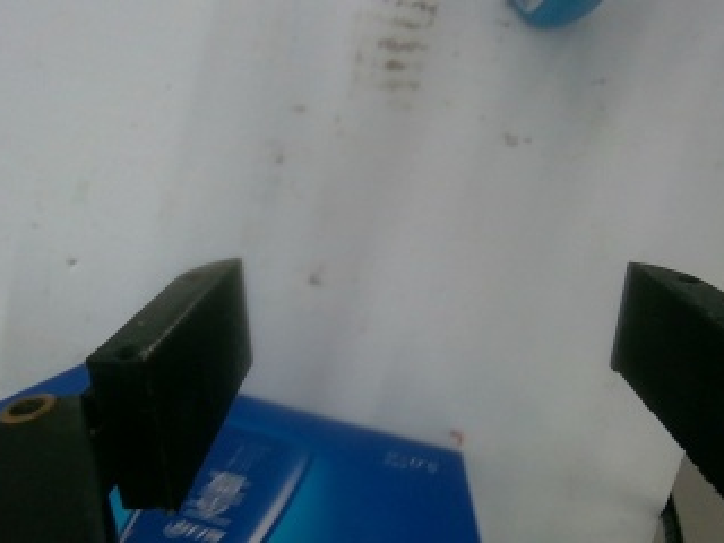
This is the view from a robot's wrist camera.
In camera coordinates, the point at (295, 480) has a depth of 0.241 meters.
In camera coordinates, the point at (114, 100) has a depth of 0.300 meters.
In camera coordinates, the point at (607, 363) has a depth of 0.300 meters.
